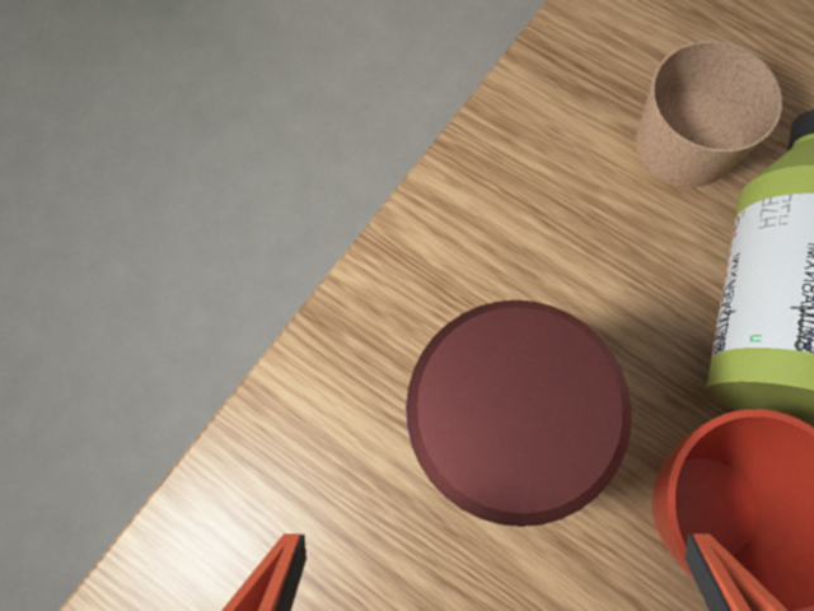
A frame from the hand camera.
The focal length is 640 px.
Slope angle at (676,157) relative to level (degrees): 85°
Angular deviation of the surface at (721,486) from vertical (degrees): 90°
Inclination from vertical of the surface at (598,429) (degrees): 90°
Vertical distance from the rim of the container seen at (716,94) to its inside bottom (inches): 1.4in
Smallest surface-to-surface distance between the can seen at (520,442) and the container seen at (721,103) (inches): 5.0in
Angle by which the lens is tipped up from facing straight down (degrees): 18°
